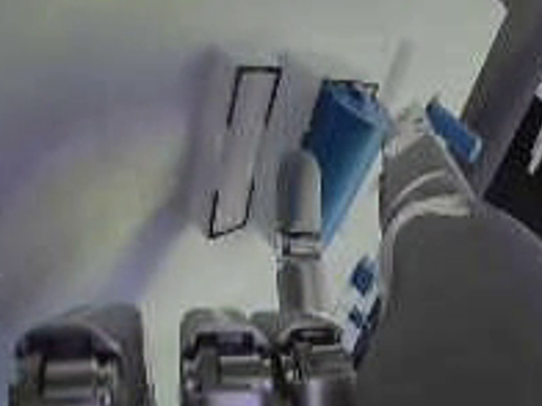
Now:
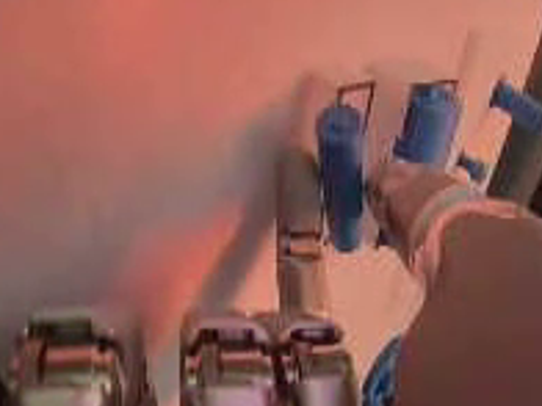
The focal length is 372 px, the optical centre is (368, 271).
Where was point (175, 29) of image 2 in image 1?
out of view
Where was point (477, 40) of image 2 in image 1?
[410, 53]
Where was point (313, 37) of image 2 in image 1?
[228, 14]
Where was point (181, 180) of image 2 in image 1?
[72, 139]
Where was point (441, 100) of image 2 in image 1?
[357, 101]
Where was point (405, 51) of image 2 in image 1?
[329, 48]
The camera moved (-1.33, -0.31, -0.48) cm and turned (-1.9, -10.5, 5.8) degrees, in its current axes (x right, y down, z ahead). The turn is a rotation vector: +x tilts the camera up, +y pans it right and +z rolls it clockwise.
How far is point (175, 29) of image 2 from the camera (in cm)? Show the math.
Match in image 1: out of view, so can't triangulate
Depth ≈ 7.3 cm
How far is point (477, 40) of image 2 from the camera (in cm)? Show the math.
Match in image 1: (410, 53)
Lens distortion: too large to triangulate
Depth ≈ 19.1 cm
